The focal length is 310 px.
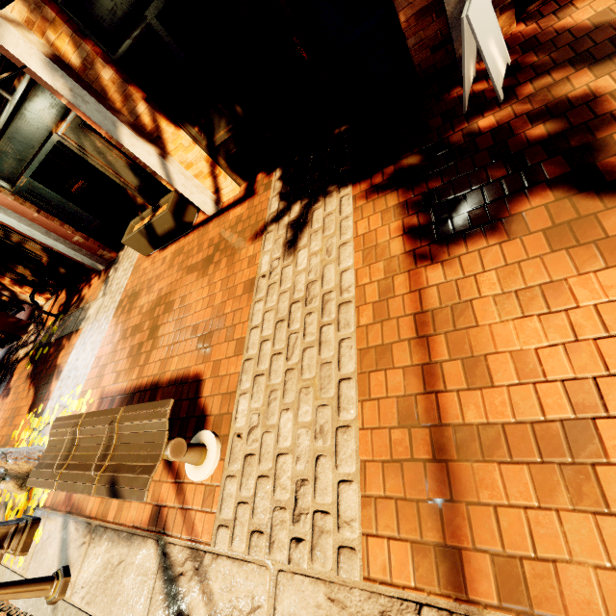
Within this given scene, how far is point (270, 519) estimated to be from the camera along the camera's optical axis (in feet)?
7.18

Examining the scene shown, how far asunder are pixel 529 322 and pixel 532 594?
1309 millimetres

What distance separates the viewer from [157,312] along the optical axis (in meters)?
4.80

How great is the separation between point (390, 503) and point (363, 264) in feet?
6.03

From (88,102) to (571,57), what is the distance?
506cm

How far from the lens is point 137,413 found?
2.73 metres

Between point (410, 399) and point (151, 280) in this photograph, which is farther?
point (151, 280)

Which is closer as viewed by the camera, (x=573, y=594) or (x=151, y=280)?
(x=573, y=594)

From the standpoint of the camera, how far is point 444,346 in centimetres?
205

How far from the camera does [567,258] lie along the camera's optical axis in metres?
1.87

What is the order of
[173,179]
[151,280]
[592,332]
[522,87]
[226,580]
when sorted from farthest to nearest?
[151,280] → [173,179] → [522,87] → [226,580] → [592,332]

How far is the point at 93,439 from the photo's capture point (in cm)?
304

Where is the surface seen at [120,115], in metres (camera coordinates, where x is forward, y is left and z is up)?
(4.01, 2.44, 2.50)

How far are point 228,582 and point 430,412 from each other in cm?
185

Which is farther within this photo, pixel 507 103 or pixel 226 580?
pixel 507 103

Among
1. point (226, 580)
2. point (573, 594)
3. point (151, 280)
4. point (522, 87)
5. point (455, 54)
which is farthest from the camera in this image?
point (151, 280)

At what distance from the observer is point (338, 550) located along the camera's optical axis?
1.86 metres

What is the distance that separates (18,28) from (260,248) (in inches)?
132

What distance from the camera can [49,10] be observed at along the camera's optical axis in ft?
10.4

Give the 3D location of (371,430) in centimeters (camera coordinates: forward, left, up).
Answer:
(209, -43, -83)

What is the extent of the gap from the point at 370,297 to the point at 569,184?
5.02 ft

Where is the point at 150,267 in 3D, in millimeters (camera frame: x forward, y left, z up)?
(5848, 2988, 777)

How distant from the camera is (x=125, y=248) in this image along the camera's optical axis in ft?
23.8
